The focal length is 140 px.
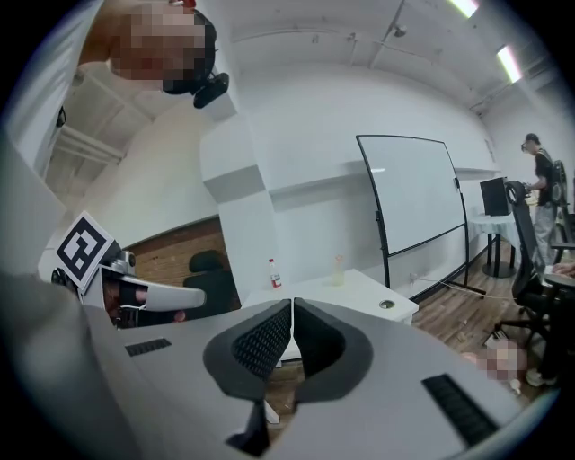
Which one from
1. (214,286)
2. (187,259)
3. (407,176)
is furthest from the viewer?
(187,259)

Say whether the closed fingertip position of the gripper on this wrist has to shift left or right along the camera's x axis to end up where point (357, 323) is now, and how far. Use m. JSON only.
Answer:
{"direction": "right", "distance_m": 0.045}

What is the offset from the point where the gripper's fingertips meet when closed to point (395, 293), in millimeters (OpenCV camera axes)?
(460, 219, 350)

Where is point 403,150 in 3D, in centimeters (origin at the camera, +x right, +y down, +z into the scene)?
(88.9, -61.0, 77.5)

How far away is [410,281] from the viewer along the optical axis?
103.0cm

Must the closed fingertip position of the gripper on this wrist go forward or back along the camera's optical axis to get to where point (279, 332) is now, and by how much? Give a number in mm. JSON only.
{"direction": "back", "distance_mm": 28}

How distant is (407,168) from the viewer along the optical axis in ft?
2.53

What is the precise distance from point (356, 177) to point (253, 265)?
42.52 inches

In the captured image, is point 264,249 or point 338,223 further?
point 338,223

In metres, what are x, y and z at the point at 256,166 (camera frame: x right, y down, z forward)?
(-0.206, -0.397, 0.804)

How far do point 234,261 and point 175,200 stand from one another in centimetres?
80.7

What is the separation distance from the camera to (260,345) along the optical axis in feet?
0.21

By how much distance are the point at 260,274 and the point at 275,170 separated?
0.77m

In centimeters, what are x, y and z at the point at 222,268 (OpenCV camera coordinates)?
(-57.8, 33.9, 108.7)

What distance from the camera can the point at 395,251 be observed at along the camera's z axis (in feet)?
2.51

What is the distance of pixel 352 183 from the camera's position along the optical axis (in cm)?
109.7

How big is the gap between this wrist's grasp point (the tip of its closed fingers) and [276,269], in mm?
782

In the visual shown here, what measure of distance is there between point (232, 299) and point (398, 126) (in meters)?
2.25

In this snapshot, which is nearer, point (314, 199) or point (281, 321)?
point (281, 321)

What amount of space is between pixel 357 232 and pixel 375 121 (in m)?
1.07

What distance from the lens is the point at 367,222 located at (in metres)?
1.09

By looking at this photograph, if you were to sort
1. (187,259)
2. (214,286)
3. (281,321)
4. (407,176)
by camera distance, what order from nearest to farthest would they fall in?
(281,321)
(407,176)
(214,286)
(187,259)

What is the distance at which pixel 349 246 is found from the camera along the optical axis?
1.08m

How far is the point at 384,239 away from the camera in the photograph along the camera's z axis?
0.78 m

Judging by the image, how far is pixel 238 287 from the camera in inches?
36.54

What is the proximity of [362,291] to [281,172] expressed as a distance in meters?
0.92

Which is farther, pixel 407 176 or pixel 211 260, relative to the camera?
pixel 211 260
